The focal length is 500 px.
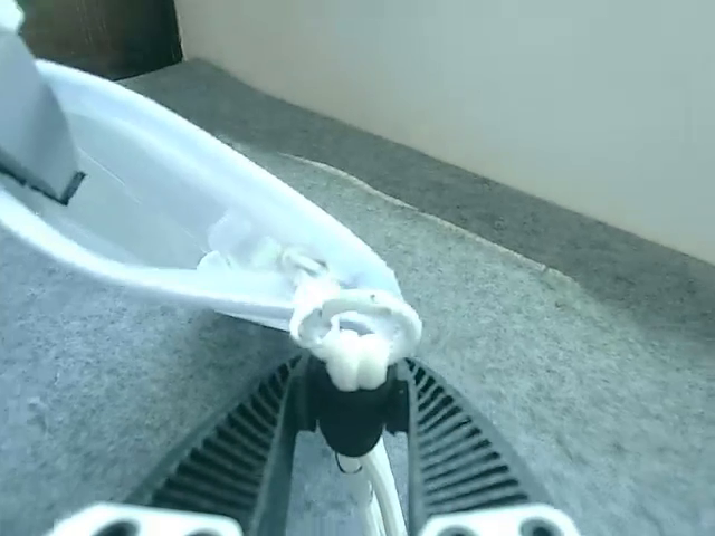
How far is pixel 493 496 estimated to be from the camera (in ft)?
0.266

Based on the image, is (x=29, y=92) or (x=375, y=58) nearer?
(x=29, y=92)

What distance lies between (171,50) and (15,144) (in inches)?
25.02

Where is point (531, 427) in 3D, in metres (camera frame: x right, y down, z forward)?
(0.084, 0.083, 0.265)

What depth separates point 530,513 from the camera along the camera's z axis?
74 millimetres

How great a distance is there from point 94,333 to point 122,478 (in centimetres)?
10.0

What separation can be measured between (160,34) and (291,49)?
21.3cm

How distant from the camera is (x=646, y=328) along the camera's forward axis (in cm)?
32.8

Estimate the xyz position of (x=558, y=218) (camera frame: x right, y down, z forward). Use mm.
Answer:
(157, -42, 425)

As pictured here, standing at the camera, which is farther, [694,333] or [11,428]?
[694,333]

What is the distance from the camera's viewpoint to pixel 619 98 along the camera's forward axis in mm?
380

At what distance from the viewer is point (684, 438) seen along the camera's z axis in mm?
266

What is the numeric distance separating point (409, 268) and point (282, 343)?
11.1cm

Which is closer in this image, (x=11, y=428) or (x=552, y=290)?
(x=11, y=428)

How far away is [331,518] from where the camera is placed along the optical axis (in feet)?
0.738

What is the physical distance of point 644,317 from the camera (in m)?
0.335

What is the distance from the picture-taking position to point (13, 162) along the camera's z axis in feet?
0.416
